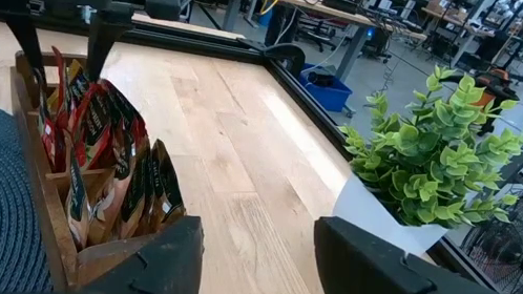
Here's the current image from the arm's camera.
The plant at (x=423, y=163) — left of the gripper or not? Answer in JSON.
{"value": false}
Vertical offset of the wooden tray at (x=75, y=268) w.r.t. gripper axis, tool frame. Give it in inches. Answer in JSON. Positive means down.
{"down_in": 1.9}
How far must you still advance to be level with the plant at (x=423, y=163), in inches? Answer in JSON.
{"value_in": 4.9}
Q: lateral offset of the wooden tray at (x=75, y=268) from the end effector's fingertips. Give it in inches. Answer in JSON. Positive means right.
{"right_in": -3.3}
